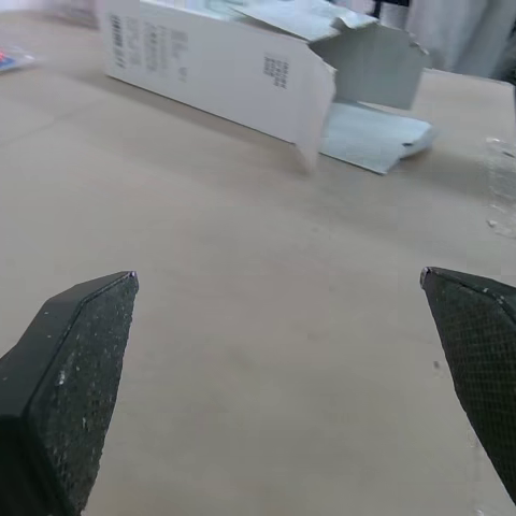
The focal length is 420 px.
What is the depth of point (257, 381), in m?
0.169
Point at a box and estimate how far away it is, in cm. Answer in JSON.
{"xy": [268, 65], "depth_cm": 34.8}
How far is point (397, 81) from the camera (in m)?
0.438
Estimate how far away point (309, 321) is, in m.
0.205
